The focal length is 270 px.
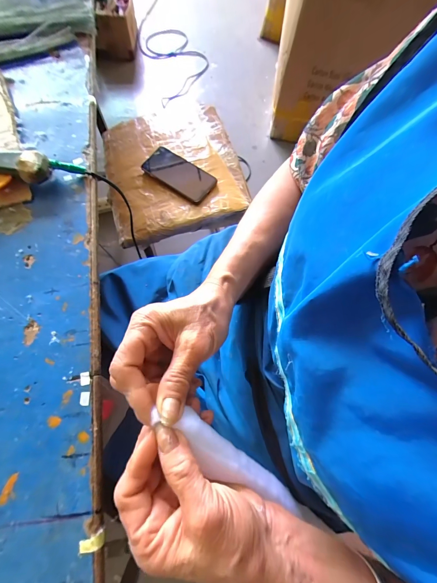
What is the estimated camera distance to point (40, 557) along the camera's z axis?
0.217 metres

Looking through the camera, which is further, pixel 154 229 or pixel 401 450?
pixel 154 229

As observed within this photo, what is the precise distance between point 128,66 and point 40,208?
1.659 meters

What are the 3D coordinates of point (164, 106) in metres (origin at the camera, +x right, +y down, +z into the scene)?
(-0.280, -0.966, 1.383)

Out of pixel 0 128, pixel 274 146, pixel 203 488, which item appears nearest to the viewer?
pixel 203 488

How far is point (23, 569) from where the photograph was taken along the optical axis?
0.705 ft

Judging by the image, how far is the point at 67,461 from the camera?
0.241 metres

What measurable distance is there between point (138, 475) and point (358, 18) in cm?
114.3

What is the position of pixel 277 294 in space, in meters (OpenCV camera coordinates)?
(0.050, 0.003, 0.225)

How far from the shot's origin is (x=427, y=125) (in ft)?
0.446

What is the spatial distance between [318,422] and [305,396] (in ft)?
0.052

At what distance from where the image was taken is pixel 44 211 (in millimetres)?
326

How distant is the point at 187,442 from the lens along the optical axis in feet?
0.590

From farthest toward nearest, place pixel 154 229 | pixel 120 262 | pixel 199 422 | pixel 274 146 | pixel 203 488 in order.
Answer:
pixel 274 146 → pixel 120 262 → pixel 154 229 → pixel 199 422 → pixel 203 488

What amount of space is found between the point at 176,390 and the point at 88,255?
0.208 m

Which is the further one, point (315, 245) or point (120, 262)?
point (120, 262)

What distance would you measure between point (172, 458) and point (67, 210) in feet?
1.001

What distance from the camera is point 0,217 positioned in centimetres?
31.7

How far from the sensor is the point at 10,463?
23.8 cm

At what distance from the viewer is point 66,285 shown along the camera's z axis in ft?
0.969

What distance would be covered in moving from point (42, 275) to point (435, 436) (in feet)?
1.169

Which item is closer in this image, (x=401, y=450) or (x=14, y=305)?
(x=401, y=450)

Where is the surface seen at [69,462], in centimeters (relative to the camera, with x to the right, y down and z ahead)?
(-13.5, 15.5, 24.1)
